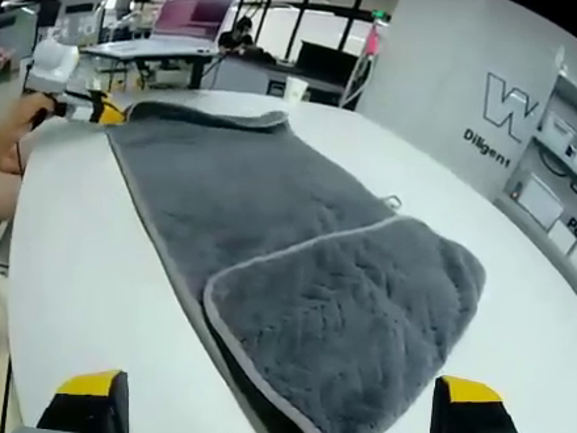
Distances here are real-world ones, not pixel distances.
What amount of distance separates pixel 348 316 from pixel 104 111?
1.430 feet

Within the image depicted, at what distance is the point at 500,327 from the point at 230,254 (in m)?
0.35

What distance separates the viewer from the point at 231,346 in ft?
0.48

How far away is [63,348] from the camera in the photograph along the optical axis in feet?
0.37

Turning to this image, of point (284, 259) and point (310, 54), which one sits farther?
point (310, 54)

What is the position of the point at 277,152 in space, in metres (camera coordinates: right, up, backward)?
(-0.016, 0.103, -0.433)

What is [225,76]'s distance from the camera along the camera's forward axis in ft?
7.70

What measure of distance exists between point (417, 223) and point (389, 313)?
19.9cm

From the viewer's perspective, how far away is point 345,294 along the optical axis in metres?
0.21

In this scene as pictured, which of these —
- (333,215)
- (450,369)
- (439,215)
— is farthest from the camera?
(439,215)

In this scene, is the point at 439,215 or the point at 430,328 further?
the point at 439,215

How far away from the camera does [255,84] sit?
2.20m

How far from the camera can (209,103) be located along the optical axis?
612 millimetres

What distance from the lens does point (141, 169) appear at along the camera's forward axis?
0.940 ft

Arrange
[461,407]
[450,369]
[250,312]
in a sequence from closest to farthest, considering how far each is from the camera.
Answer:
1. [461,407]
2. [250,312]
3. [450,369]

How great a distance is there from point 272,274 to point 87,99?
1.267 ft

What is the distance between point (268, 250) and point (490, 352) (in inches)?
10.73

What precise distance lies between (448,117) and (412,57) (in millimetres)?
696

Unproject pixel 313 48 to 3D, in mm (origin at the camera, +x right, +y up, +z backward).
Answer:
(370, 2338, -3322)

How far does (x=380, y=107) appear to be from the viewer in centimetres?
258.6

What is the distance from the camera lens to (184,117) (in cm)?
43.7

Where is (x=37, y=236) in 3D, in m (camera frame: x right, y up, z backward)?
(-0.218, -0.008, -0.169)

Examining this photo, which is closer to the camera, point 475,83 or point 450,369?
point 450,369
